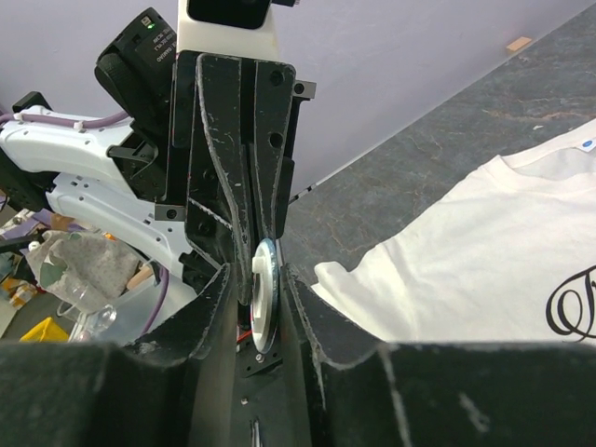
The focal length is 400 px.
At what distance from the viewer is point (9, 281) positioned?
4144 millimetres

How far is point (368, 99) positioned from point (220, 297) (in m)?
0.709

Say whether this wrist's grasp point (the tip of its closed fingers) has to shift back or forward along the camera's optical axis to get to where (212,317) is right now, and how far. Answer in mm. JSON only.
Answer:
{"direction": "back", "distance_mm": 57}

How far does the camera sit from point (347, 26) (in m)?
0.679

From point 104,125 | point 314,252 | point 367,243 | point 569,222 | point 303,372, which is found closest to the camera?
point 303,372

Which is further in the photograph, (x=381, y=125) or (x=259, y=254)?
(x=381, y=125)

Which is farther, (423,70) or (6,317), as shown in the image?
(6,317)

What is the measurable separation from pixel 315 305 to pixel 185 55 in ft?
0.518

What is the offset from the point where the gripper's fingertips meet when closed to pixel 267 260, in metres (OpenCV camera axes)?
(0.003, -0.003, 0.004)

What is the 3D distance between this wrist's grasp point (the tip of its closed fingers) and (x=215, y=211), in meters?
0.074

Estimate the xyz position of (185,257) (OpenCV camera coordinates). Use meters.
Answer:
(-0.134, 0.040, 0.469)

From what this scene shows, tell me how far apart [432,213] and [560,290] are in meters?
0.176

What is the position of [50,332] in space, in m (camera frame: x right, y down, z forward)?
(-1.673, 0.742, 2.569)

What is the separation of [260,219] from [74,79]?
64.8 centimetres

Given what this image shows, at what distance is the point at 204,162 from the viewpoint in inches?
8.48

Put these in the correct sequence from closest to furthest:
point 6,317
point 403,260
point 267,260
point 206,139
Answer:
point 267,260
point 206,139
point 403,260
point 6,317

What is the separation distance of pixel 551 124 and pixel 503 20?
0.298 meters

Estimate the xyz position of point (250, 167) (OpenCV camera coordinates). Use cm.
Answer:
(-2.3, -2.7, 19.3)

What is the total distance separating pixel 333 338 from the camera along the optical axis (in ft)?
0.263

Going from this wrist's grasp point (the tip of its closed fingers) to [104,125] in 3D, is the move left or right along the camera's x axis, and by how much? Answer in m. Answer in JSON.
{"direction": "left", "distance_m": 0.174}

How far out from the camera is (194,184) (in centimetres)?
21.7

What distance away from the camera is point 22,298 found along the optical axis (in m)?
3.910

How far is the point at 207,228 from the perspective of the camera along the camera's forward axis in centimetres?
22.3

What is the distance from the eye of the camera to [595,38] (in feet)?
1.906

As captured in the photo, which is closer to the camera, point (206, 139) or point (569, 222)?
point (206, 139)

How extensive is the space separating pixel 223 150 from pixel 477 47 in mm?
697

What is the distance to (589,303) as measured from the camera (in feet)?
1.149
